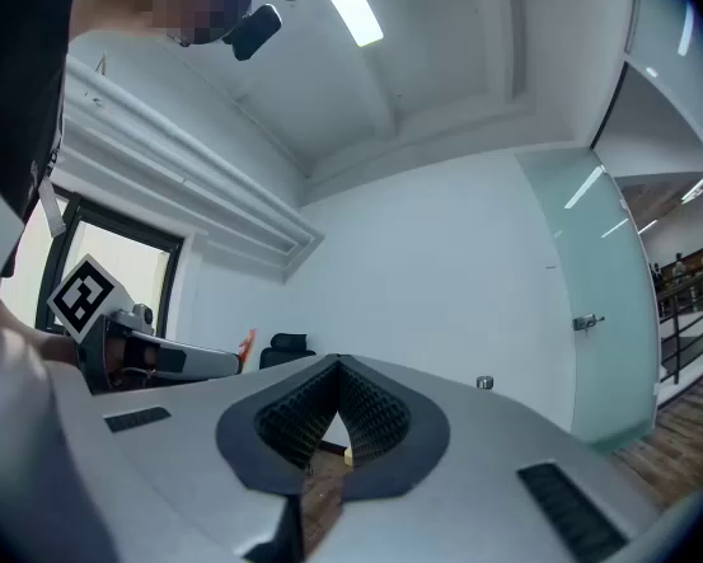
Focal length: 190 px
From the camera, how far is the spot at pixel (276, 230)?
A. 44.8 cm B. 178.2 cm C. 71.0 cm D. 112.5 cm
B.
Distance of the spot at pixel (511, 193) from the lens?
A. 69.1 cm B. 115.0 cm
B.
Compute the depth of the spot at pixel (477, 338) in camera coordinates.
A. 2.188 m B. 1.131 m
B.
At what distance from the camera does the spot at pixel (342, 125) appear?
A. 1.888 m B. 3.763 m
A.
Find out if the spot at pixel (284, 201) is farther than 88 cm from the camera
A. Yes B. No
A.
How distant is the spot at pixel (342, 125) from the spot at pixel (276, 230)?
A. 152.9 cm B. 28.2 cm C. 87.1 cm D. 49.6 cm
A.
